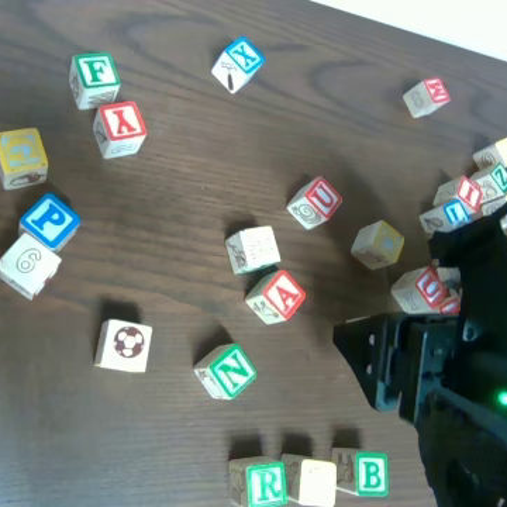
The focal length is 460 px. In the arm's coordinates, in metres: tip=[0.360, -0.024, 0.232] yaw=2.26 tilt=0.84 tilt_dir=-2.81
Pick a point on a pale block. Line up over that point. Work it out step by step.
Pale block: pixel (126, 337)
Spot straight below the gripper: (59, 406)
Offset right in the picture ≈ 0.035 m
Offset up in the picture ≈ 0.044 m
Picture right, in the arm's axes = (cos(yaw), sin(yaw)) = (cos(2.26), sin(2.26)) = (-0.636, 0.772)
Picture up, in the arm's axes = (-sin(yaw), cos(yaw)) = (-0.772, -0.636)
Move = offset right × picture right + offset up × picture up = 0.035 × (-0.636, 0.772) + 0.044 × (-0.772, -0.636) = (-0.056, -0.001) m
Goal = tip + move = (0.360, -0.024) + (-0.056, -0.001) = (0.304, -0.025) m
Length of the move = √((-0.056)² + (-0.001)²) = 0.056 m
Lined up already (within 0.02 m)? 0.056 ≥ 0.02, so no
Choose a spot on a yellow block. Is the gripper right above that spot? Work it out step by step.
Yellow block: pixel (19, 148)
Spot straight below the gripper: (59, 406)
Offset right in the picture ≈ -0.047 m
Offset up in the picture ≈ 0.166 m
Picture right, in the arm's axes = (cos(yaw), sin(yaw)) = (cos(2.26), sin(2.26)) = (-0.636, 0.772)
Picture up, in the arm's axes = (-sin(yaw), cos(yaw)) = (-0.772, -0.636)
Move = offset right × picture right + offset up × picture up = -0.047 × (-0.636, 0.772) + 0.166 × (-0.772, -0.636) = (-0.098, -0.142) m
Goal = tip + move = (0.360, -0.024) + (-0.098, -0.142) = (0.262, -0.166) m
Length of the move = √((-0.098)² + (-0.142)²) = 0.173 m
Lined up (within 0.02 m)? 0.173 ≥ 0.02, so no
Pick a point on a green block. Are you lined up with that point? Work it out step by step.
Green block: pixel (373, 478)
Spot straight below the gripper: (59, 406)
Offset right in the picture ≈ 0.233 m
Offset up in the picture ≈ -0.051 m
Picture right, in the arm's axes = (cos(yaw), sin(yaw)) = (cos(2.26), sin(2.26)) = (-0.636, 0.772)
Picture up, in the arm's axes = (-sin(yaw), cos(yaw)) = (-0.772, -0.636)
Move = offset right × picture right + offset up × picture up = 0.233 × (-0.636, 0.772) + (-0.051) × (-0.772, -0.636) = (-0.109, 0.212) m
Goal = tip + move = (0.360, -0.024) + (-0.109, 0.212) = (0.251, 0.188) m
Length of the move = √((-0.109)² + 0.212²) = 0.238 m
Lined up (within 0.02 m)? 0.238 ≥ 0.02, so no
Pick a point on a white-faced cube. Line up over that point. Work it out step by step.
White-faced cube: pixel (28, 262)
Spot straight below the gripper: (59, 406)
Offset right in the picture ≈ -0.031 m
Offset up in the picture ≈ 0.088 m
Picture right, in the arm's axes = (cos(yaw), sin(yaw)) = (cos(2.26), sin(2.26)) = (-0.636, 0.772)
Picture up, in the arm's axes = (-sin(yaw), cos(yaw)) = (-0.772, -0.636)
Move = offset right × picture right + offset up × picture up = -0.031 × (-0.636, 0.772) + 0.088 × (-0.772, -0.636) = (-0.048, -0.080) m
Goal = tip + move = (0.360, -0.024) + (-0.048, -0.080) = (0.312, -0.104) m
Length of the move = √((-0.048)² + (-0.080)²) = 0.093 m
Lined up already (within 0.02 m)? 0.093 ≥ 0.02, so no
